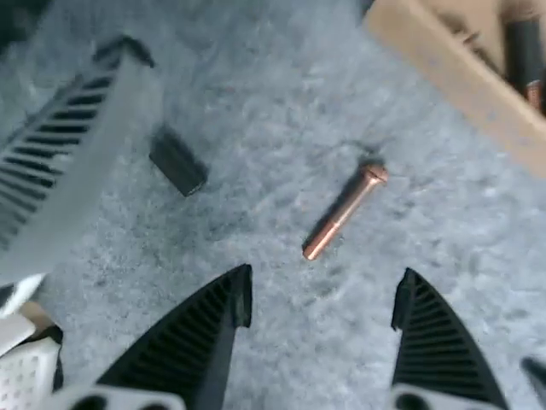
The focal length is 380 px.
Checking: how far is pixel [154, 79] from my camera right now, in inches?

9 in

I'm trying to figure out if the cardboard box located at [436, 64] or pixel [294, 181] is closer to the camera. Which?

The cardboard box located at [436, 64]

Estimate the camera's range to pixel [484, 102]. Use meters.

0.21 m

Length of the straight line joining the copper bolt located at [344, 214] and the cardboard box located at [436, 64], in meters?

0.10 m

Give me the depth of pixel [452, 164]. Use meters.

0.24 m

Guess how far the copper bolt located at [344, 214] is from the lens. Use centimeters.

24 cm

